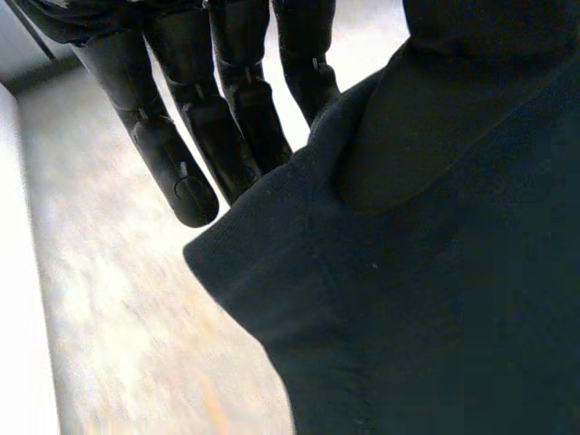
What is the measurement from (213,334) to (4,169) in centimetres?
70.9

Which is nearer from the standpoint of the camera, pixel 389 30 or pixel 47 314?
pixel 47 314

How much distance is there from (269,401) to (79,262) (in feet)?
1.662

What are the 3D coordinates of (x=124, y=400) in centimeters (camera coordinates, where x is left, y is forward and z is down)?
(27.1, 57.4, 29.3)

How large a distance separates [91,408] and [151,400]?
0.106 m

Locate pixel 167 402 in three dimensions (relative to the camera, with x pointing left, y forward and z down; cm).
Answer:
(19.6, 56.0, 28.9)

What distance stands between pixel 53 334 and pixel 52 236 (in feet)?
0.822

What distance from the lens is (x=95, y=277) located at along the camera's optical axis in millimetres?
723

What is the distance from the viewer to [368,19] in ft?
3.624

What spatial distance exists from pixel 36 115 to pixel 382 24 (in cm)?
110.3

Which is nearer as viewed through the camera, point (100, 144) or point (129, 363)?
point (129, 363)

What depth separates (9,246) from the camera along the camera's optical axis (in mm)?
740

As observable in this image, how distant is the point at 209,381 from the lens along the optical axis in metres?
0.566

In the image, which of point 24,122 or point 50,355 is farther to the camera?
point 24,122

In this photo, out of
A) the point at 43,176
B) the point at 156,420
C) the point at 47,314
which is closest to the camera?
the point at 156,420

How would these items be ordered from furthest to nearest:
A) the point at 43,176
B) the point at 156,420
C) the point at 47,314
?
1. the point at 43,176
2. the point at 47,314
3. the point at 156,420

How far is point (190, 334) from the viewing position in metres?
0.618

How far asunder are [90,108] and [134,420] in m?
0.891

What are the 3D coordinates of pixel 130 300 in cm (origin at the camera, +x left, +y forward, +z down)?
(30.7, 67.9, 15.3)

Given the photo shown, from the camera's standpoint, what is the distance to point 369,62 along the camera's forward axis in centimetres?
101.1

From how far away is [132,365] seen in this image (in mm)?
606

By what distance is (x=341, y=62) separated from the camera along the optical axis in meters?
1.029

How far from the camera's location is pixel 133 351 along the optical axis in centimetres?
62.0
